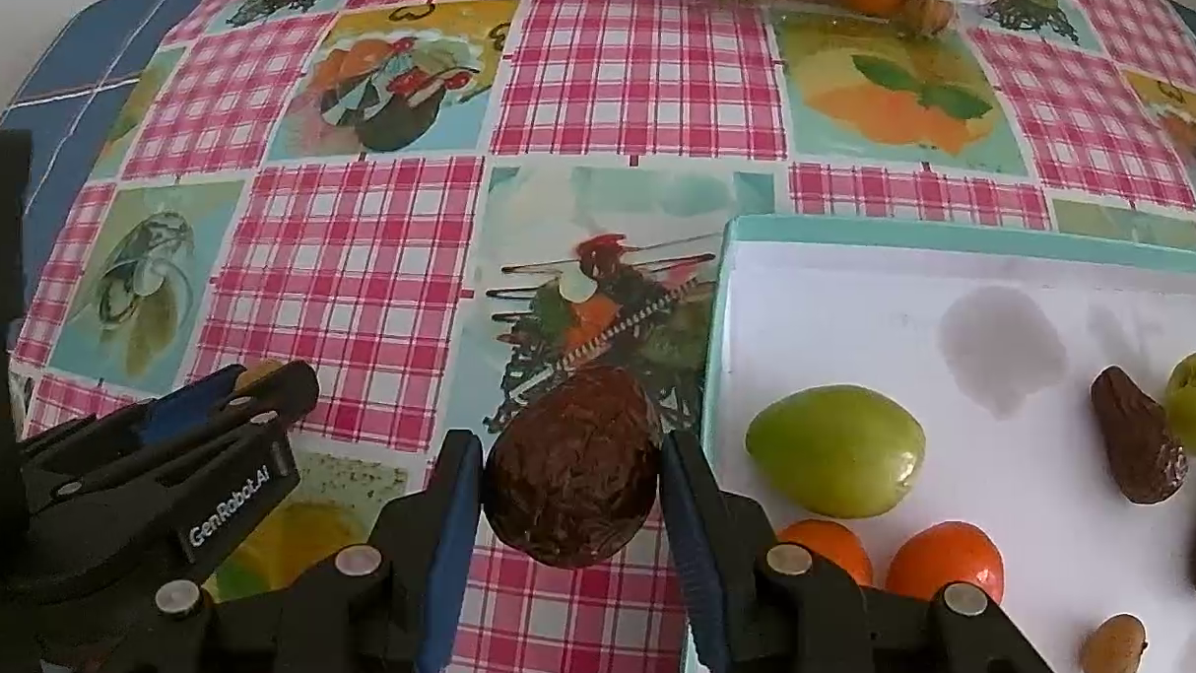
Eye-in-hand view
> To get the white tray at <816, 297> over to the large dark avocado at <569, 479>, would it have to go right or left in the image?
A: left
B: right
A
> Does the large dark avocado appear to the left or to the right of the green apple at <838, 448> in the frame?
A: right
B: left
B
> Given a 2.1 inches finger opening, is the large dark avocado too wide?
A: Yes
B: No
B
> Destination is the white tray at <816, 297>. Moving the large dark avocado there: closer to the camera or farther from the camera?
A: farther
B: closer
A
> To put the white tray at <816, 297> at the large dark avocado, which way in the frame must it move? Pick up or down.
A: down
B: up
A
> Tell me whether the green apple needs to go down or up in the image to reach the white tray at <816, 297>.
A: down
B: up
B
